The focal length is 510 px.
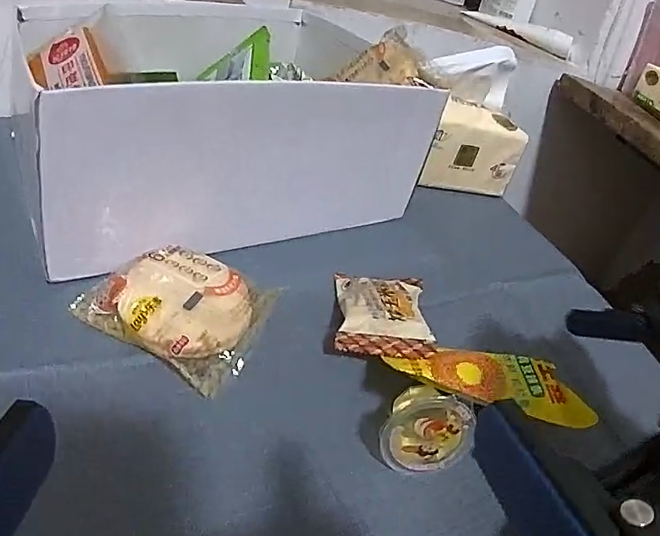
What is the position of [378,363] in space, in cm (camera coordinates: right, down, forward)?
(2.9, 5.6, 29.8)

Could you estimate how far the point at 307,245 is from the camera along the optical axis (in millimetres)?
369

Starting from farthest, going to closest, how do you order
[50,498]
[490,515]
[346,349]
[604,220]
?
[604,220] → [346,349] → [490,515] → [50,498]

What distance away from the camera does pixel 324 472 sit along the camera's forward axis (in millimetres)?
232

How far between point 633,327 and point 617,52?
0.708 metres

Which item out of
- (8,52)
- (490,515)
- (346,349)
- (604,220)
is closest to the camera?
(490,515)

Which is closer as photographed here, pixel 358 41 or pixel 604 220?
pixel 358 41

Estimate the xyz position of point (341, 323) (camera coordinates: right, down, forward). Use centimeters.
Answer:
(0.7, 3.4, 31.6)

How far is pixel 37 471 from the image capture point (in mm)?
88

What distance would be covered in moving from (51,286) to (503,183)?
43.4 cm

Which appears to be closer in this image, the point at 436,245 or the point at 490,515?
the point at 490,515

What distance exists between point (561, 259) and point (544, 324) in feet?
0.391

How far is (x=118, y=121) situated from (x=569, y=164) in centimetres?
86.7

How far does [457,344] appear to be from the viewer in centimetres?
33.0

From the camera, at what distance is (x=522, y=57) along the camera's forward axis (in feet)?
2.179

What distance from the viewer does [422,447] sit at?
9.35 inches

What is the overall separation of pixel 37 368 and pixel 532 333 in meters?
0.330

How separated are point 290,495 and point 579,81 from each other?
2.416 ft

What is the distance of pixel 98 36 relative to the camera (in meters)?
0.301

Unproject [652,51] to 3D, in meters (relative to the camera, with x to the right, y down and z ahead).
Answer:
(0.598, -0.379, 0.731)

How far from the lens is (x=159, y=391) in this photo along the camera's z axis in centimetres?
23.9

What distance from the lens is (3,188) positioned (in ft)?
1.061

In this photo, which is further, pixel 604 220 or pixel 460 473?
pixel 604 220
